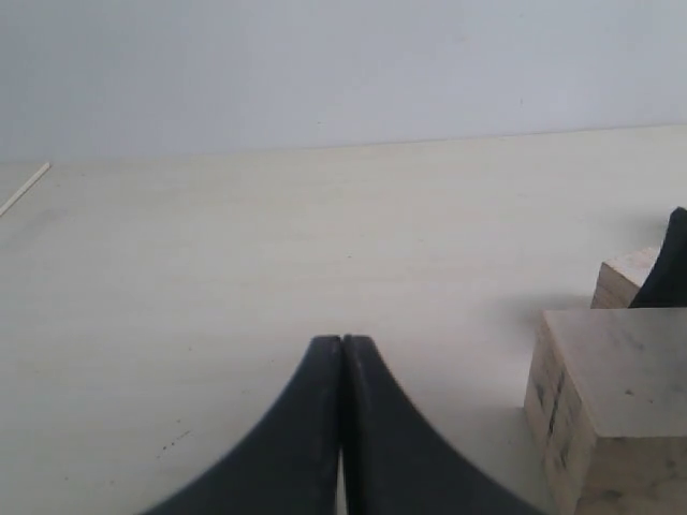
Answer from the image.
### delta depth the spot at (491, 247) vs the spot at (492, 374), in mm? A rough figure will do. Use a full sentence.
Subtracting the depth of the spot at (492, 374) from that of the spot at (491, 247) gives 119mm.

### The spot at (244, 43) is how far from the camera, in mm? A rough figure will do. Use a full sentence.
The image puts the spot at (244, 43) at a depth of 613mm.

### what depth is the spot at (154, 240) at
[mm] A rough figure will do. Tell me briefly.
The camera is separated from the spot at (154, 240) by 515mm.

### How far does the camera sit from the spot at (125, 491), in mm? A rough figure will do. Tell me briefly.
Measured from the camera, the spot at (125, 491) is 295mm away.

